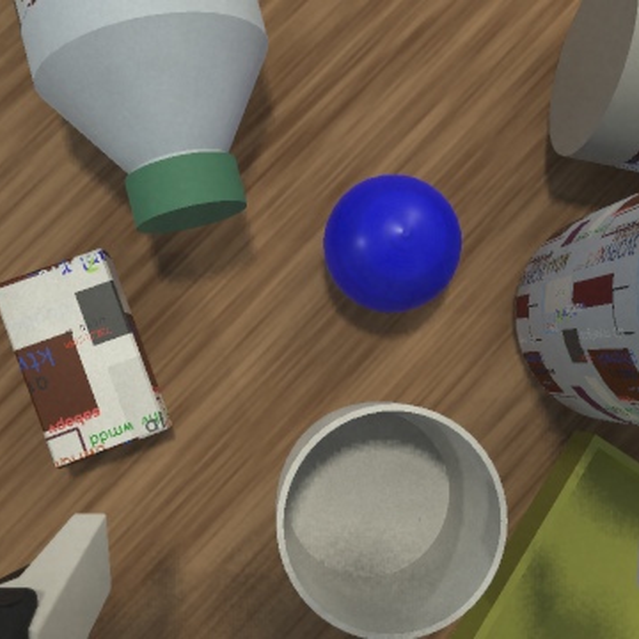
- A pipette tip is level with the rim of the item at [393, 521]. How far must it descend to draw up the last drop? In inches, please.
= 1.7
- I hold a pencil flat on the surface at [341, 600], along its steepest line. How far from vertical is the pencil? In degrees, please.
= 2
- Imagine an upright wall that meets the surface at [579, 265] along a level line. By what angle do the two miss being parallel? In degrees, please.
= 0
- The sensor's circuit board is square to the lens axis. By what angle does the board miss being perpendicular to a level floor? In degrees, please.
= 84
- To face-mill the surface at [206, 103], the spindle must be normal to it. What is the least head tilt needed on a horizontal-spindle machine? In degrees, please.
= 43
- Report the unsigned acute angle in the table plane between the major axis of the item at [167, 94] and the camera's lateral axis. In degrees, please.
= 76
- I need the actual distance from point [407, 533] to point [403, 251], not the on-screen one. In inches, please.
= 3.5
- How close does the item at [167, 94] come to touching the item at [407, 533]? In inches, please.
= 2.4
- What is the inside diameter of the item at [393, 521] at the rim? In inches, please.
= 2.2
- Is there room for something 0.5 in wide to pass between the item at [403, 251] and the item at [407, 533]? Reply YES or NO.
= YES.
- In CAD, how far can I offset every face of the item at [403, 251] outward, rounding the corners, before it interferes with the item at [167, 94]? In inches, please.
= 0.9
